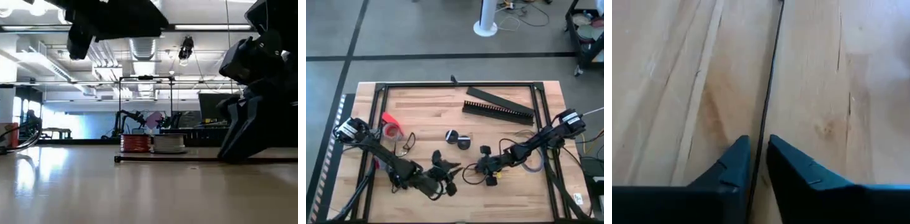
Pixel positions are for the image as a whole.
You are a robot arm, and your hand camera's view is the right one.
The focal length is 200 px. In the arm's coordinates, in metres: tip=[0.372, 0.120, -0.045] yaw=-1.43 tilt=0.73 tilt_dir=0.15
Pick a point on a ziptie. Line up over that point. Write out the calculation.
Ziptie: at (768, 81)
Going straight down, the gripper lands at: (763, 146)
Error right in the image ≈ 0.004 m
Error up in the image ≈ 0.038 m
Image right, in the arm's axes = (cos(yaw), sin(yaw)) = (cos(-1.43), sin(-1.43)) = (0.140, -0.990)
Image up, in the arm's axes = (-sin(yaw), cos(yaw)) = (0.990, 0.140)
Move = error right * image right + error up * image up = 0.004 * (0.140, -0.990) + 0.038 * (0.990, 0.140) = (0.038, 0.001) m
Goal = tip + move = (0.372, 0.120) + (0.038, 0.001) = (0.410, 0.121) m
Distance to move = sqrt(0.038^2 + 0.001^2) = 0.038 m
Lined up already (within 0.02 m)? 0.038 >= 0.02, so no
